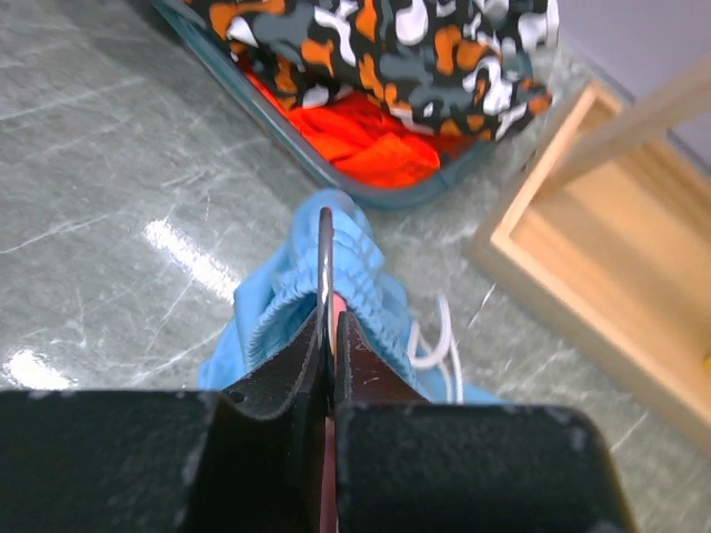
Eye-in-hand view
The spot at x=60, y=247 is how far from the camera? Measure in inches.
13.2
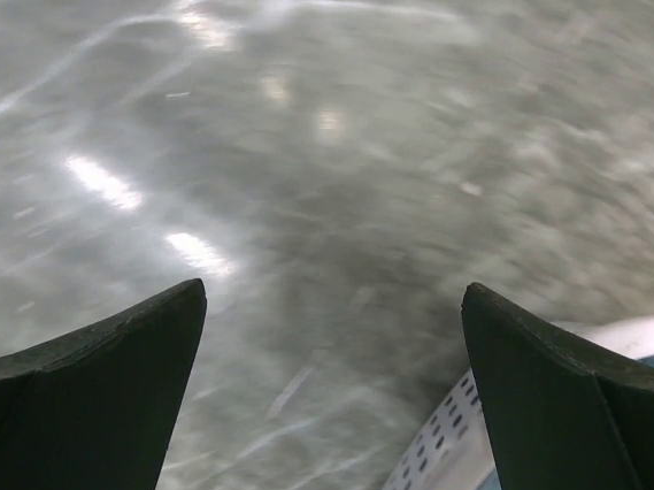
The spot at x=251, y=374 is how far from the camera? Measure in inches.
8.7
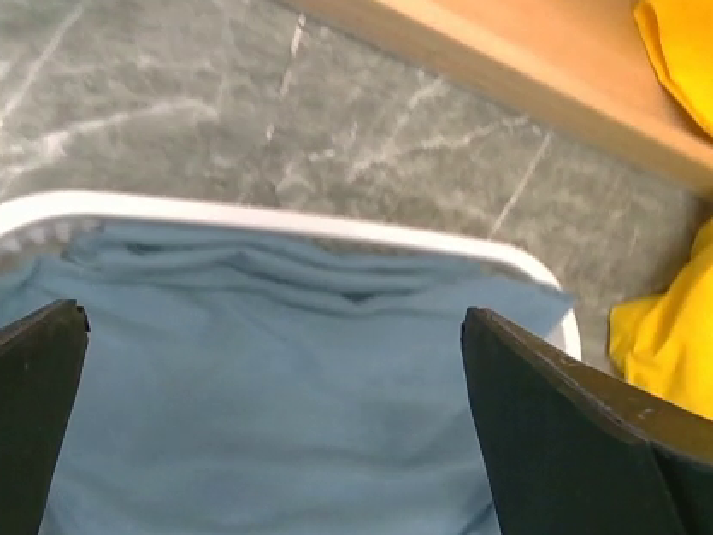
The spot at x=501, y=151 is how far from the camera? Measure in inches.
19.0
